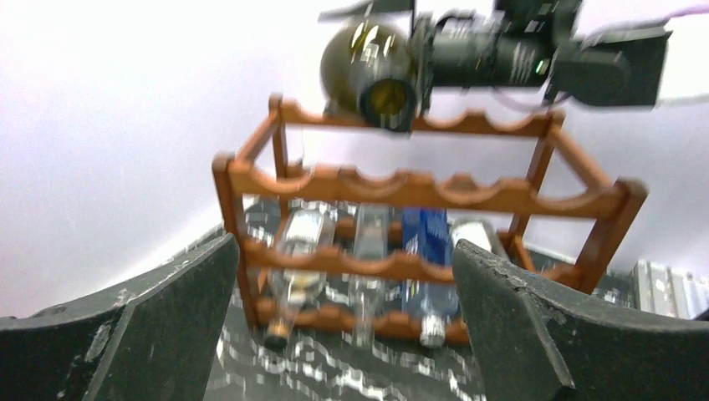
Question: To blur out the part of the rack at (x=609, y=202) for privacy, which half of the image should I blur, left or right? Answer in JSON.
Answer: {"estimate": "right"}

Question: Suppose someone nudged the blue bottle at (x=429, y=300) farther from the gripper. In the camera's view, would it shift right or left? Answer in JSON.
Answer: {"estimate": "right"}

